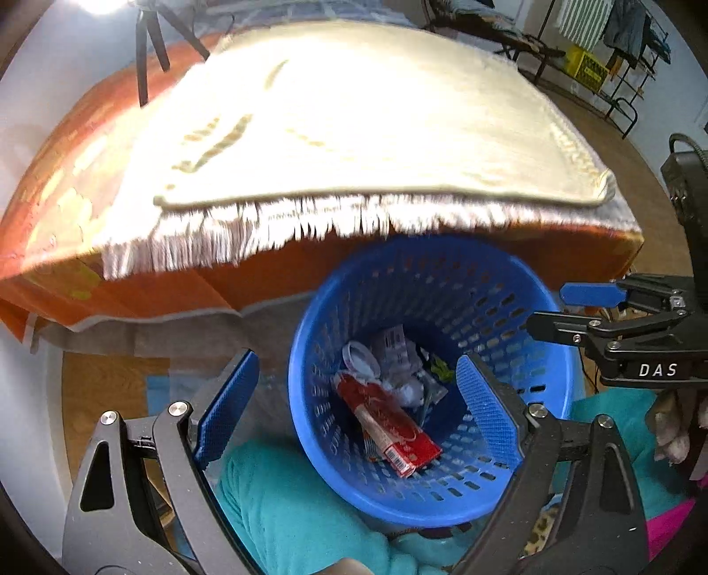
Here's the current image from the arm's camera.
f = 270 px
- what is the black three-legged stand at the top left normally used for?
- holding up a light or camera
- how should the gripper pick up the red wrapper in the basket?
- pinch it gently around the middle and lift it straight up so it clears the basket's sides.
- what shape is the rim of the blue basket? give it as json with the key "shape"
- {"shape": "round"}
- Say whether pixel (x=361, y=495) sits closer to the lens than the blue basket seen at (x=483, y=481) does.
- yes
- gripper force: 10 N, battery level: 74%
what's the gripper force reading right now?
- the gripper force is reading 10 N.
